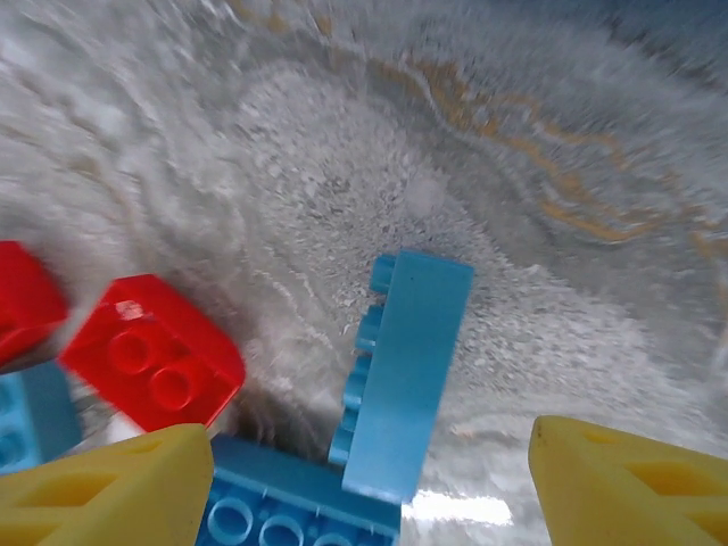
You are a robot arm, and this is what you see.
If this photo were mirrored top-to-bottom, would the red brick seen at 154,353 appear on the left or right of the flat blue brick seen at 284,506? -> Left.
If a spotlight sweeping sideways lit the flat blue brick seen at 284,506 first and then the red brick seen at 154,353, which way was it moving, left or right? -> Left.
